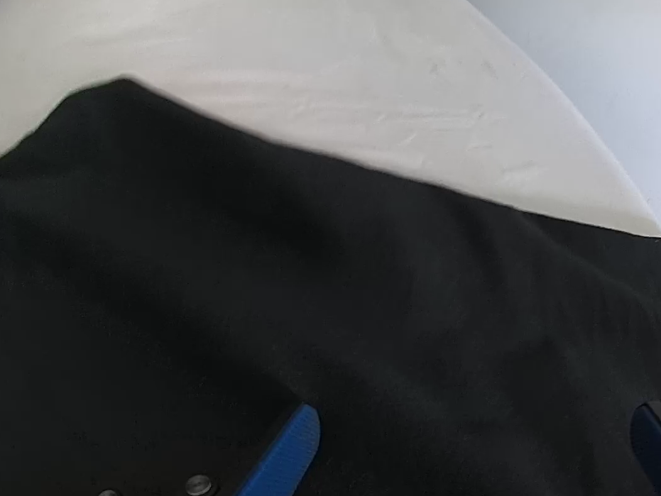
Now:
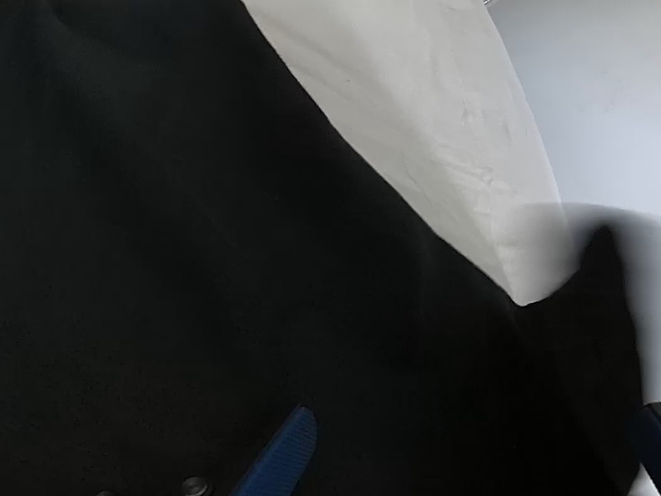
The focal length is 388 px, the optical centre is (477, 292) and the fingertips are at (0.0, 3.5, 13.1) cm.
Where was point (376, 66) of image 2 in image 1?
[313, 66]
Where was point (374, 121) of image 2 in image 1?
[323, 113]
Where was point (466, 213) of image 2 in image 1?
[460, 153]
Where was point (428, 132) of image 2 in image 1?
[394, 97]
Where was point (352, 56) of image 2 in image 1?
[287, 68]
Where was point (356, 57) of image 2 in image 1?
[288, 68]
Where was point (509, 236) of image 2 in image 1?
[519, 159]
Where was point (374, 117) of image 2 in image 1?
[322, 110]
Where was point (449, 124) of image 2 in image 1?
[418, 82]
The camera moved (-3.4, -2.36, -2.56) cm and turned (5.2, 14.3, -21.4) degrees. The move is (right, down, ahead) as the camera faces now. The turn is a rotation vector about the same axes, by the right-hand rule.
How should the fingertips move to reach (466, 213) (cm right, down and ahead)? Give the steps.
Same point in image 1: (460, 153)
Lens distortion: small
Without the rotation = (460, 153) rotated by (-5.2, -14.3, 21.4) degrees = (411, 173)
Parallax in x = 411 - 466 = -55 px
Pixels from centre = 411 - 477 = -66 px
Depth = (focal length × move right - pixels from centre × move ahead) / parallax = (388 × (-3.4) - (-66) × (-2.56)) / (-55) = (-1319.2 - 168.96) / (-55) = -1488.16 / (-55) = 27.1 cm
Right of the camera = (x - centre x) × depth / focal length = (466 - 477) × 27.1 / 388 = -0.8 cm
Down from the camera = (y - centre y) × depth / focal length = (213 - 292) × 27.1 / 388 = -5.5 cm
Offset = (right, down, depth) - fingertips = (-0.8, -5.5, 27.1) - (0.0, 3.5, 13.1) = (-0.8, -9.0, 14.0) cm
Between the fingers? no
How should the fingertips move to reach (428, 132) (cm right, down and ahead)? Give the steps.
Same point in image 1: (394, 97)
Lens distortion: noticeable, but triangulation still works here
Without the rotation = (394, 97) rotated by (-5.2, -14.3, 21.4) degrees = (369, 93)
Parallax in x = 369 - 428 = -59 px
Pixels from centre = 369 - 477 = -108 px
Depth = (focal length × move right - pixels from centre × move ahead) / parallax = (388 × (-3.4) - (-108) × (-2.56)) / (-59) = (-1319.2 - 276.48) / (-59) = -1595.68 / (-59) = 27.0 cm
Right of the camera ≈ -3.6 cm
Down from the camera ≈ -12.0 cm
Offset = (right, down, depth) - fingertips = (-3.6, -12.0, 27.0) - (0.0, 3.5, 13.1) = (-3.6, -15.5, 13.9) cm
Between the fingers? no
